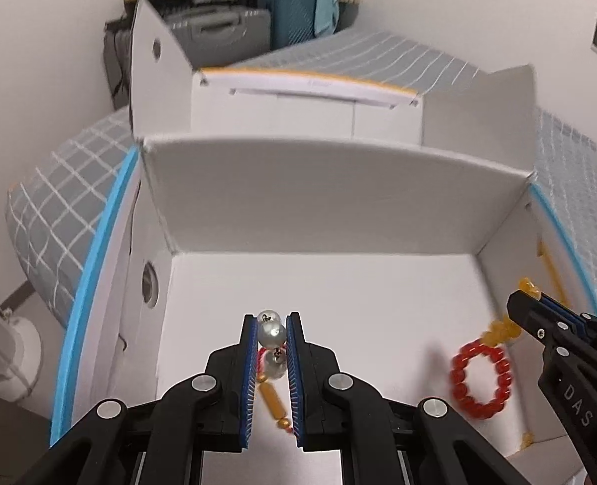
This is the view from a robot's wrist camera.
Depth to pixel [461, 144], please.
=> Pixel [461, 144] sits about 33.9 cm away.
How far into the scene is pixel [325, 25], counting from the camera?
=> 94.2 cm or so.
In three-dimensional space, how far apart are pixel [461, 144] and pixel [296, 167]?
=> 26.2 cm
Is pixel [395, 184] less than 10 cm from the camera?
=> Nope.
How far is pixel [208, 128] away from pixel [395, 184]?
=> Roughly 27.1 cm.
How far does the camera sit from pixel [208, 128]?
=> The depth is 38.0 cm.
